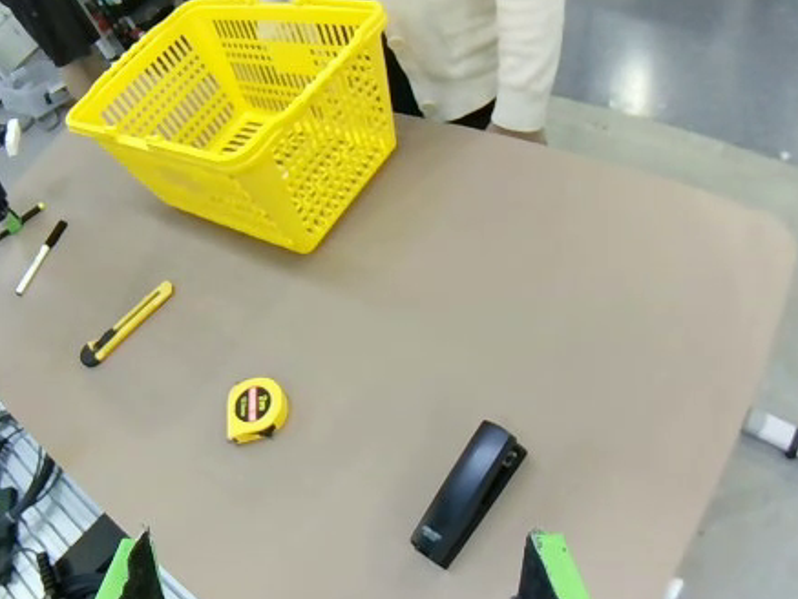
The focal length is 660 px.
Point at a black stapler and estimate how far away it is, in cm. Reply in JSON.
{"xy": [492, 455], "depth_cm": 48.9}
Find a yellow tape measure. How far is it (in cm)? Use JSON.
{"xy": [256, 400], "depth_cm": 63.4}
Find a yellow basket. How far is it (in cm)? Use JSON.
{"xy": [256, 139], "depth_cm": 56.3}
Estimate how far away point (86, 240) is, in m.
0.92
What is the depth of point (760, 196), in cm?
158.7
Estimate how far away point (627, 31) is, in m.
2.12
